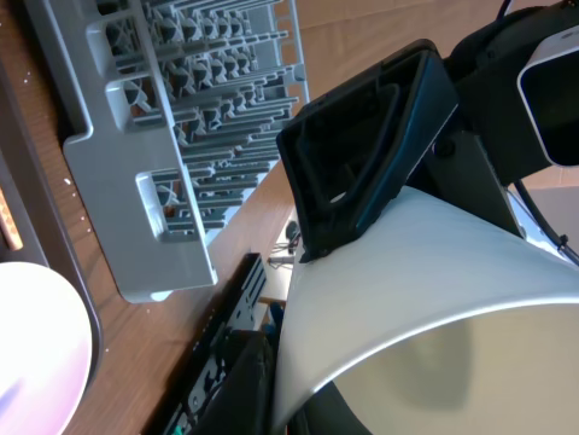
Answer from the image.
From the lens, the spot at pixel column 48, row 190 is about 28.4 cm away.
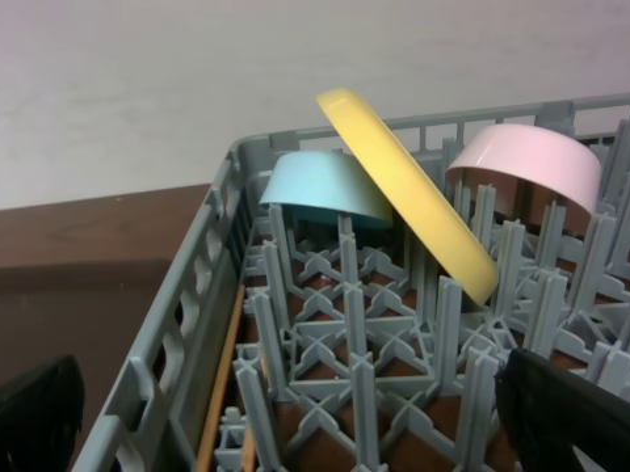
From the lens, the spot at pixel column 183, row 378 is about 23.4 cm away.
